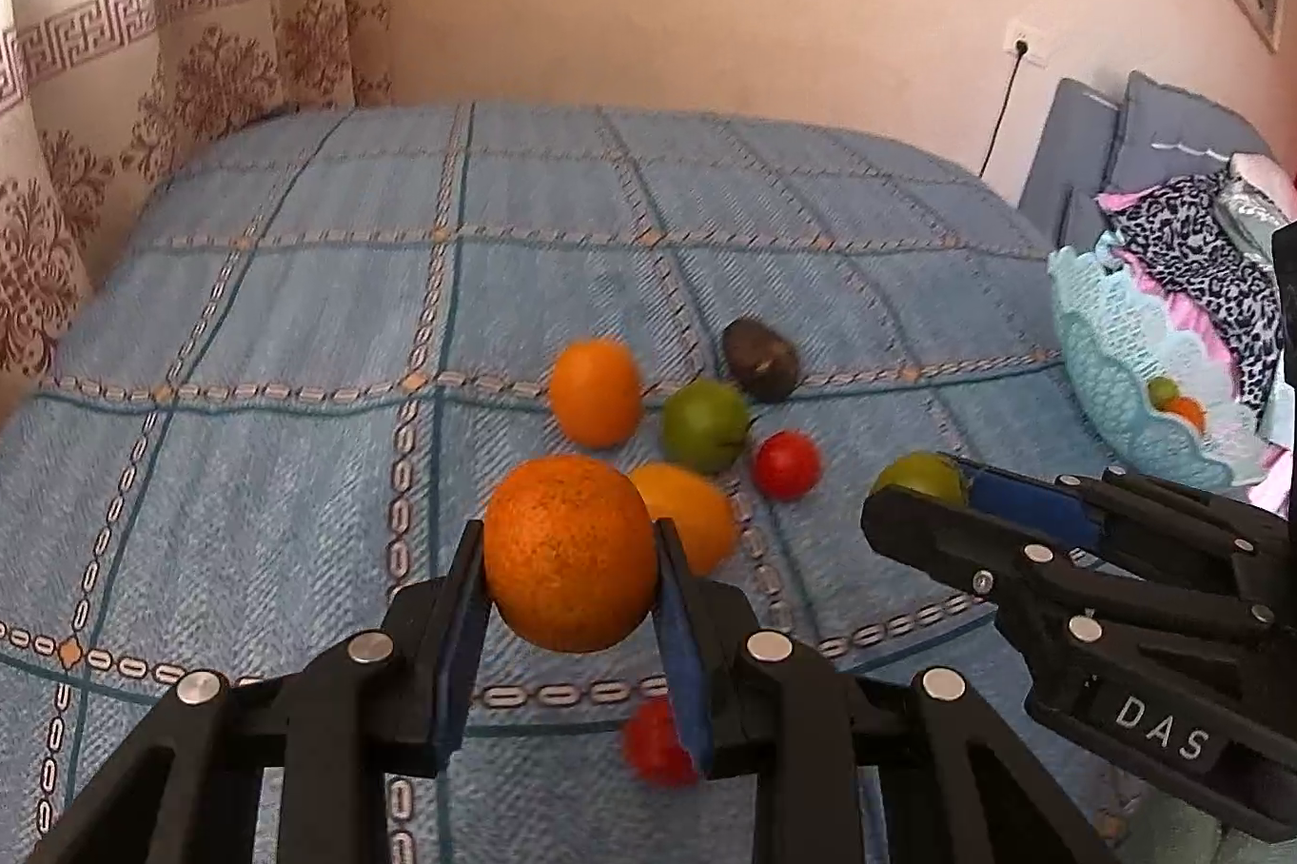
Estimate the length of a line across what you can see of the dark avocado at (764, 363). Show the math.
Actual span ≈ 4.3 cm
Opposite edges: (725, 327), (793, 391)
Span in pixels = √((793 - 725)² + (391 - 327)²) = 93 px
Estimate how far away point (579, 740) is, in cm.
14.9
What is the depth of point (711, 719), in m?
0.068
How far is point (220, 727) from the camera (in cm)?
5.7
